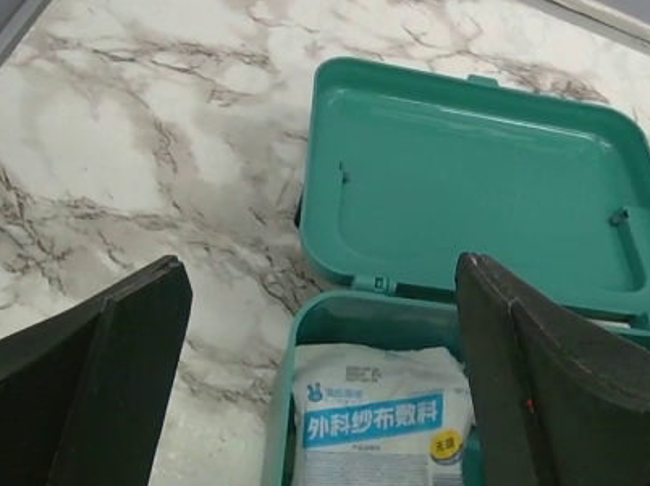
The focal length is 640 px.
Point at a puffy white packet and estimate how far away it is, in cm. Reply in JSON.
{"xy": [384, 415], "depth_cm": 31.0}
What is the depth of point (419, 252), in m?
0.332
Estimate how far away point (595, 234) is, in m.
0.372
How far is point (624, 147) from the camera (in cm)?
40.8
